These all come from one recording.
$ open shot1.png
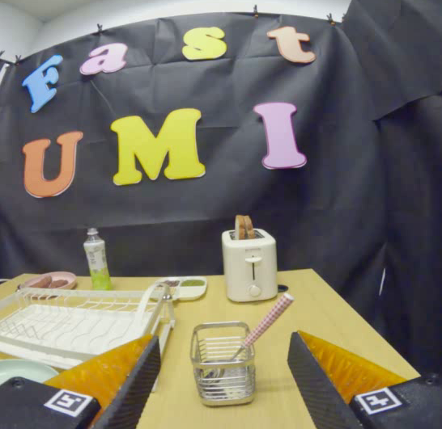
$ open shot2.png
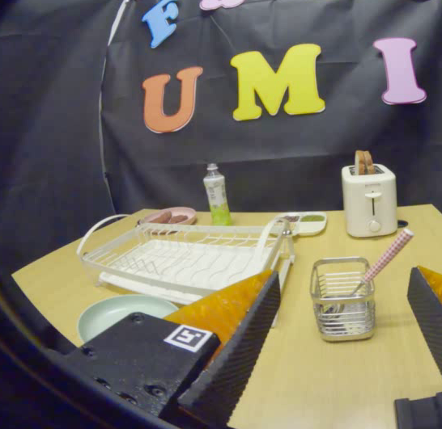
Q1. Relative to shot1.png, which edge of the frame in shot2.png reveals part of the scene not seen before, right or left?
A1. left

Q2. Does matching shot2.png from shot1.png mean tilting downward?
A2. yes

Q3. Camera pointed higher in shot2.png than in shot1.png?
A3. no

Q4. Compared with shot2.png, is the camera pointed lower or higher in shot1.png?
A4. higher

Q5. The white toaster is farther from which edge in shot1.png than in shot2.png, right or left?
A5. right

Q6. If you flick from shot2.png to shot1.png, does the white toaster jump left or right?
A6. left

